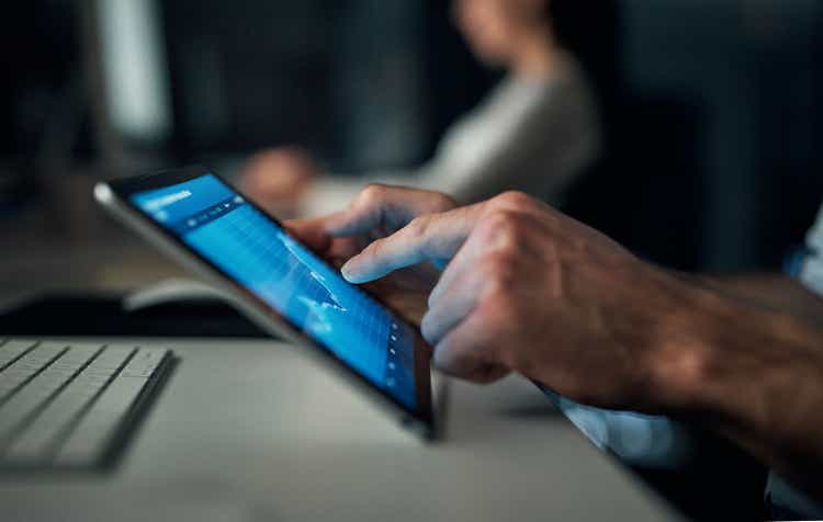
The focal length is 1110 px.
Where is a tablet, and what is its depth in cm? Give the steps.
Position in the image: (279, 282)
Edge pixels: (121, 180), (430, 394)
Span in the image = √((430 - 121)² + (394 - 180)²) = 376 px
Real span ≈ 19.0 cm
Depth = focal length × real span / span in the image = 1110 × 19.0 / 376 = 56.1 cm
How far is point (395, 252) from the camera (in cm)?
61.7
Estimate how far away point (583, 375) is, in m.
0.56
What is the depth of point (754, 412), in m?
0.56
